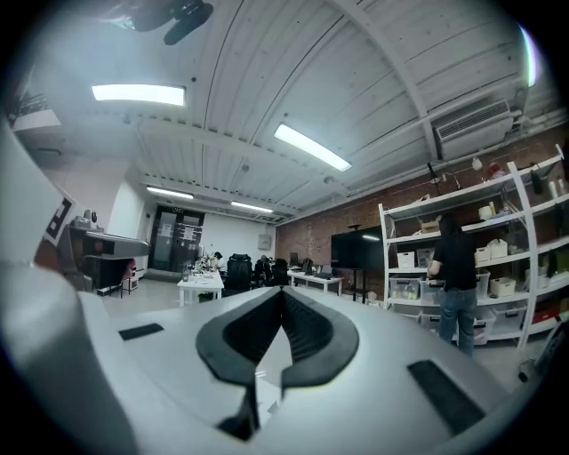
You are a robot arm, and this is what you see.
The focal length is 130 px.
1. In this picture, how far from the camera is point 303,247?
I'd say 423cm.
2. Give me the direct distance from point 303,247 to point 352,244.
That's roughly 198cm.
3. Is point 352,244 farther from the camera than point 262,213? Write 1 for yes and 0 for no.
0
4. Report the depth value at point 325,236.
I'd estimate 352cm.
5. Measure the straight-line distance from point 308,139 to point 213,141.
Around 135cm.
